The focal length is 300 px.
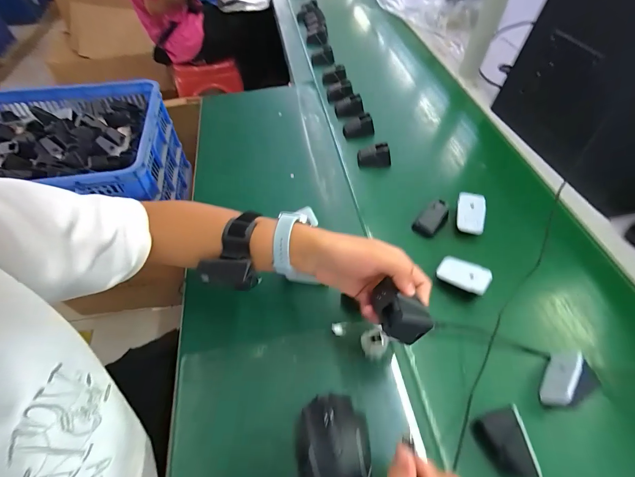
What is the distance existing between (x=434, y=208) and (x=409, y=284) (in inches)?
10.63

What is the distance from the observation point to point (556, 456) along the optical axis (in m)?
0.389

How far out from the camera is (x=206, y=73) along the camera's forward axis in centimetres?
145.9

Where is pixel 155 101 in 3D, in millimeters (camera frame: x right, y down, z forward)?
(-467, -396, 884)

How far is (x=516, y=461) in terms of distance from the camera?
0.319 meters

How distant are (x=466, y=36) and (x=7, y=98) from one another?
138.1cm

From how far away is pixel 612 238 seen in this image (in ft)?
1.698

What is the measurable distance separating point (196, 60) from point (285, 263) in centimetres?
147.1

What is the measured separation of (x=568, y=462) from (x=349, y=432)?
312 millimetres

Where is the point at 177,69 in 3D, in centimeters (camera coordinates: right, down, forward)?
(-67.0, -81.1, 146.4)

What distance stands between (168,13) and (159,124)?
2.351 ft

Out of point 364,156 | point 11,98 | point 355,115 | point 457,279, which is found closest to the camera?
point 457,279

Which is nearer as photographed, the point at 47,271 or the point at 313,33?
the point at 47,271

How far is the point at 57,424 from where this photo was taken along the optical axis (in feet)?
0.894

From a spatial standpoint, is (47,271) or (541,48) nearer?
(47,271)

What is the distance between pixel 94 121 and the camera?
856 mm

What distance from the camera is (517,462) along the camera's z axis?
319 millimetres

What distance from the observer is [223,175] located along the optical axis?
0.797 m

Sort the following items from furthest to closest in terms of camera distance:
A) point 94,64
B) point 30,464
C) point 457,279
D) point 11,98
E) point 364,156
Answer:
point 94,64, point 11,98, point 364,156, point 457,279, point 30,464

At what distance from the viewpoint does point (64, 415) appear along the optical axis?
0.905ft

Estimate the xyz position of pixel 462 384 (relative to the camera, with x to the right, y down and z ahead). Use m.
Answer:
(0.220, 0.221, 0.460)

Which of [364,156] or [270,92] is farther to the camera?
[270,92]

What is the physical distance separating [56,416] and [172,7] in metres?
1.493
